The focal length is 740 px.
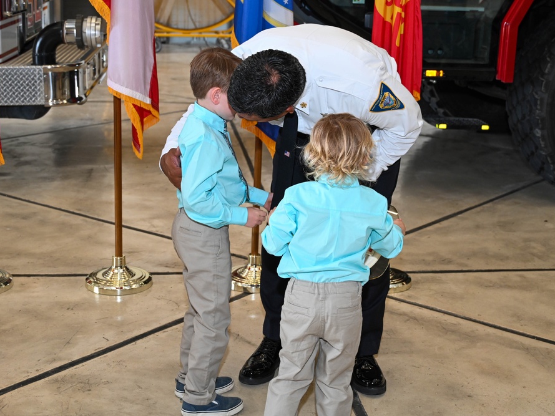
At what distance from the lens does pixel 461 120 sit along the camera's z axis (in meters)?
4.86

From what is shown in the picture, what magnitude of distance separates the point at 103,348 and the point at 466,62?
2943 millimetres

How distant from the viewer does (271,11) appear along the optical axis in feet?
10.6

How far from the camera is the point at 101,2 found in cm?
318

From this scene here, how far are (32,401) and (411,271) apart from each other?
2.04m

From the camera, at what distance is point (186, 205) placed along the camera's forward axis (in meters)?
2.35

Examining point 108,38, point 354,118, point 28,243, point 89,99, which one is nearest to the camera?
point 354,118

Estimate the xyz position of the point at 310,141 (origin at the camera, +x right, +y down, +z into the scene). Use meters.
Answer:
(0.09, -0.19, 2.10)

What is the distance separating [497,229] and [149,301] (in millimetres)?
2216

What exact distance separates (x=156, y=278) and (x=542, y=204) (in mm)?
2718

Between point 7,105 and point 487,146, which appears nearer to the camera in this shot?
point 7,105

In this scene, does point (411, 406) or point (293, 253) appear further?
point (411, 406)

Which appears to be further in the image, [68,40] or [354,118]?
[68,40]

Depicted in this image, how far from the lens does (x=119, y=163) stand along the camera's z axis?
354 cm

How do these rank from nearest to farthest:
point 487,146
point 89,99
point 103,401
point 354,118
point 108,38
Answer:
point 354,118 < point 103,401 < point 108,38 < point 487,146 < point 89,99

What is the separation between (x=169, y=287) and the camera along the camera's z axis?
11.7ft

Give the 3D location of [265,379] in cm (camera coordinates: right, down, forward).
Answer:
(-4, 65, 279)

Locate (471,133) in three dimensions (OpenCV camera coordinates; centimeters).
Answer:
(181, -69, 693)

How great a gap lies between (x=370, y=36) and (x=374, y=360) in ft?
7.84

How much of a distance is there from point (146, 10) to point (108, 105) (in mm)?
4592

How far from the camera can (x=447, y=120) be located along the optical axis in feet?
15.9

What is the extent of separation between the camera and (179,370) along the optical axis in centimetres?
277

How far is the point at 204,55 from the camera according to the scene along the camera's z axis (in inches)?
91.7
